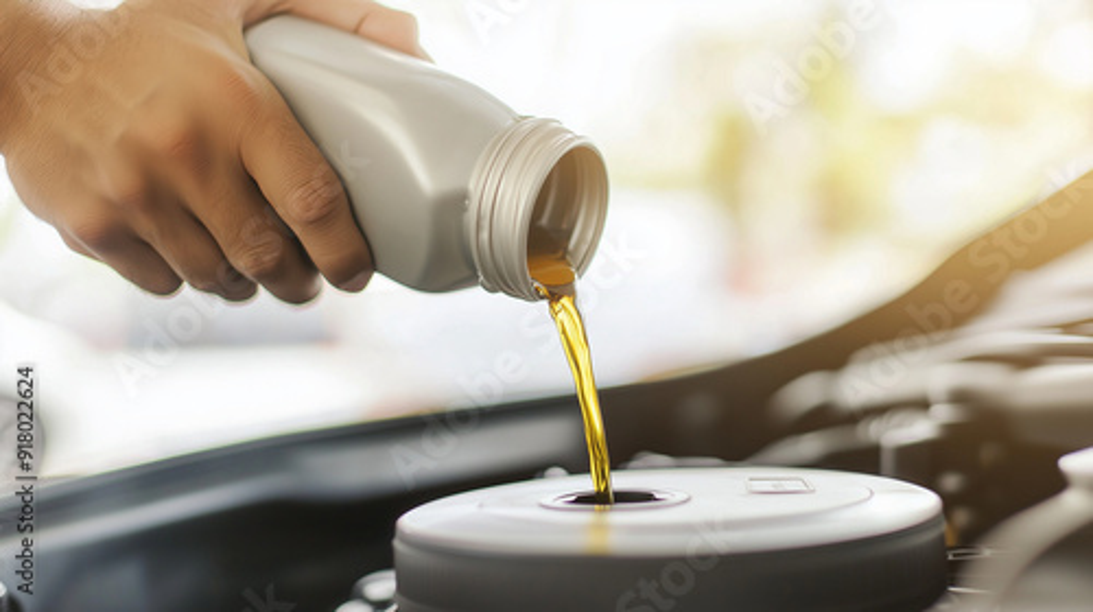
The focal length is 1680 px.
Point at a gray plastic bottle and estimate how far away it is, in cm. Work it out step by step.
Position in the image: (436, 160)
Edge pixels: (248, 33), (589, 261)
Span in the image = √((589 − 248)² + (261 − 33)²) = 410 px
Actual span ≈ 14.1 cm
Depth = focal length × actual span / span in the image = 1680 × 14.1 / 410 = 57.8 cm
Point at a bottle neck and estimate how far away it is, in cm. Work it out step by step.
Position in the image: (534, 202)
Edge pixels: (497, 289), (567, 130)
Span in the image = √((567 − 497)² + (289 − 130)²) = 174 px
Actual span ≈ 5.8 cm
Depth = focal length × actual span / span in the image = 1680 × 5.8 / 174 = 56.0 cm
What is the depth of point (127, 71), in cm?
61.2
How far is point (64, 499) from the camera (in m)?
0.723
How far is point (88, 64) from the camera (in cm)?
62.1
